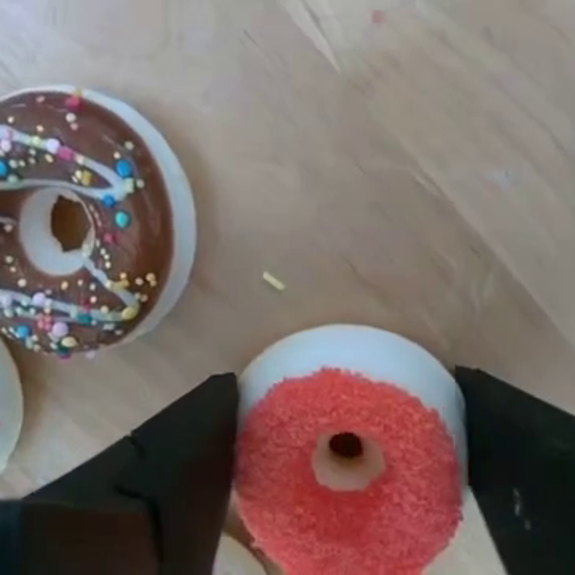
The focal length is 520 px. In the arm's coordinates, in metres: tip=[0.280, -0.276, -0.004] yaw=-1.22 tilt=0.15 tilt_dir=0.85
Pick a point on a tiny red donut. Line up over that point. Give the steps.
Tiny red donut: at (341, 460)
Going straight down, the gripper lands at: (341, 382)
Error right in the image: about 0.001 m
Error up in the image: about -0.010 m
Image right, in the arm's axes = (cos(yaw), sin(yaw)) = (cos(-1.22), sin(-1.22)) = (0.344, -0.939)
Image up, in the arm's axes = (-sin(yaw), cos(yaw)) = (0.939, 0.344)
Move = error right * image right + error up * image up = 0.001 * (0.344, -0.939) + (-0.010) * (0.939, 0.344) = (-0.009, -0.004) m
Target = tip + move = (0.280, -0.276) + (-0.009, -0.004) = (0.271, -0.280) m
Distance to move = sqrt((-0.009)^2 + (-0.004)^2) = 0.010 m
Lined up to begin with (within 0.02 m)? 0.010 < 0.02, so yes
